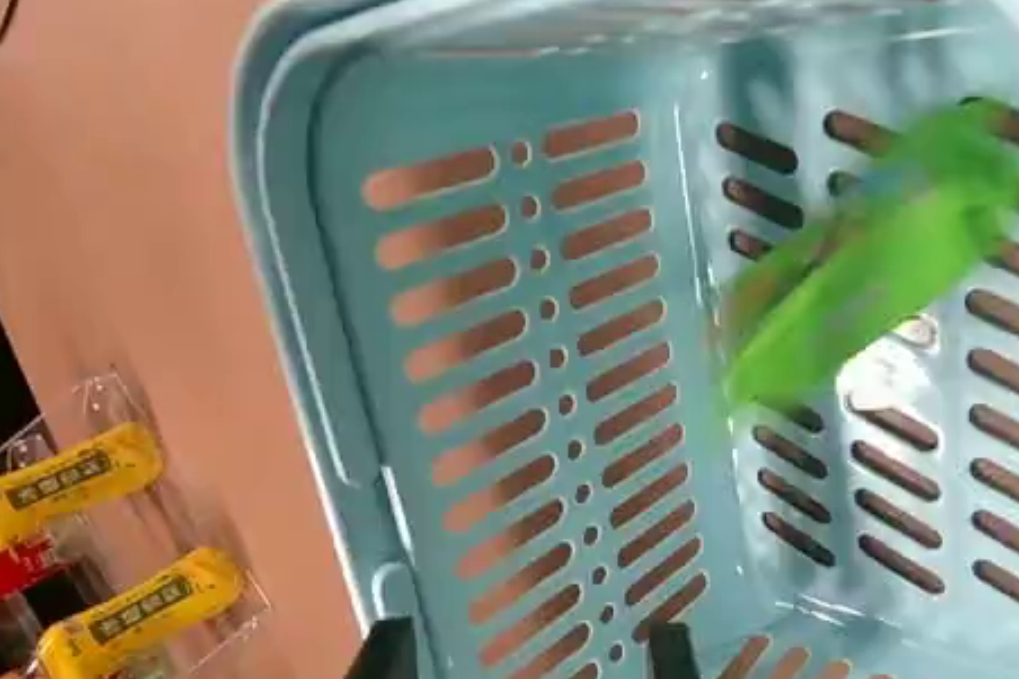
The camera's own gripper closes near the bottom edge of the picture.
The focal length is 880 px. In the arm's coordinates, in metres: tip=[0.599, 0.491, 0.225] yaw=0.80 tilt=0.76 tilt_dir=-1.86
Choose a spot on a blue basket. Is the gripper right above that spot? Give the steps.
Blue basket: at (528, 122)
Going straight down, the gripper lands at: (957, 301)
Offset right in the image ≈ -0.126 m
Offset up in the image ≈ 0.061 m
Image right, in the arm's axes = (cos(yaw), sin(yaw)) = (cos(0.80), sin(0.80)) = (0.697, 0.717)
Image up, in the arm's axes = (-sin(yaw), cos(yaw)) = (-0.717, 0.697)
Move = offset right × image right + offset up × image up = -0.126 × (0.697, 0.717) + 0.061 × (-0.717, 0.697) = (-0.132, -0.048) m
Goal = tip + move = (0.599, 0.491) + (-0.132, -0.048) = (0.467, 0.443) m
Length of the move = √((-0.132)² + (-0.048)²) = 0.140 m
Lined up (within 0.02 m)? 0.140 ≥ 0.02, so no
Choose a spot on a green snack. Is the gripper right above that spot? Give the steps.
Green snack: at (929, 213)
Going straight down, the gripper lands at: (957, 301)
Offset right in the image ≈ -0.004 m
Offset up in the image ≈ 0.038 m
Image right, in the arm's axes = (cos(yaw), sin(yaw)) = (cos(0.80), sin(0.80)) = (0.697, 0.717)
Image up, in the arm's axes = (-sin(yaw), cos(yaw)) = (-0.717, 0.697)
Move = offset right × image right + offset up × image up = -0.004 × (0.697, 0.717) + 0.038 × (-0.717, 0.697) = (-0.030, 0.024) m
Goal = tip + move = (0.599, 0.491) + (-0.030, 0.024) = (0.569, 0.515) m
Length of the move = √((-0.030)² + 0.024²) = 0.038 m
Lined up (within 0.02 m)? 0.038 ≥ 0.02, so no
